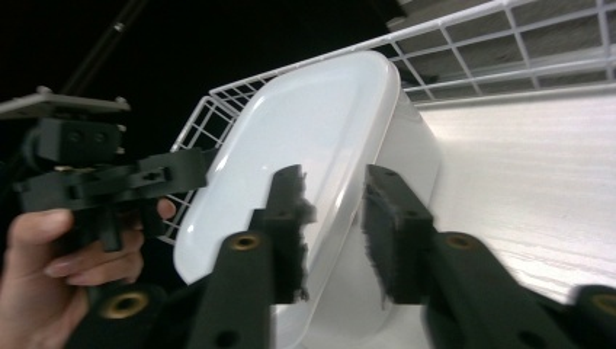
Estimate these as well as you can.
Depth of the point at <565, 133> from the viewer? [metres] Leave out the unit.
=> 0.207
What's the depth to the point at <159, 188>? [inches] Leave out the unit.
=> 6.9
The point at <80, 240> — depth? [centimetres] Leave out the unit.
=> 20.4
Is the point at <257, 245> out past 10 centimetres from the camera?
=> no
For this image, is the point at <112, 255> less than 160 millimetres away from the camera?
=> no
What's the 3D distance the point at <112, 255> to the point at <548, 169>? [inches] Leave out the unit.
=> 11.5
